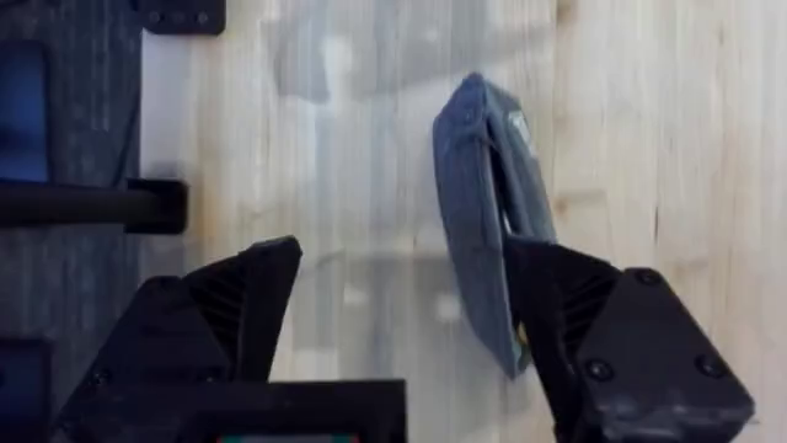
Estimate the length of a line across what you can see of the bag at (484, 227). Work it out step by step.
Physical size ≈ 8.2 cm
Opposite edges: (446, 237), (548, 212)
Size in pixels = √((548 − 446)² + (237 − 212)²) = 105 px
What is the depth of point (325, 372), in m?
0.389
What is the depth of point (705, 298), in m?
0.391
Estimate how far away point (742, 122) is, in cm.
39.2
